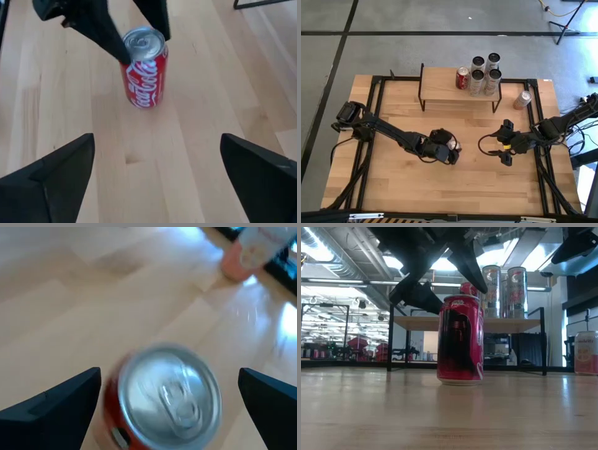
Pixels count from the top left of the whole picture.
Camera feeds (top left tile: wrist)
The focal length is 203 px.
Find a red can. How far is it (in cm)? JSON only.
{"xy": [144, 67], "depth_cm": 23.8}
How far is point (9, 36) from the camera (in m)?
0.442
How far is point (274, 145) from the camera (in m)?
0.304
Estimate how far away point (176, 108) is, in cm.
34.0
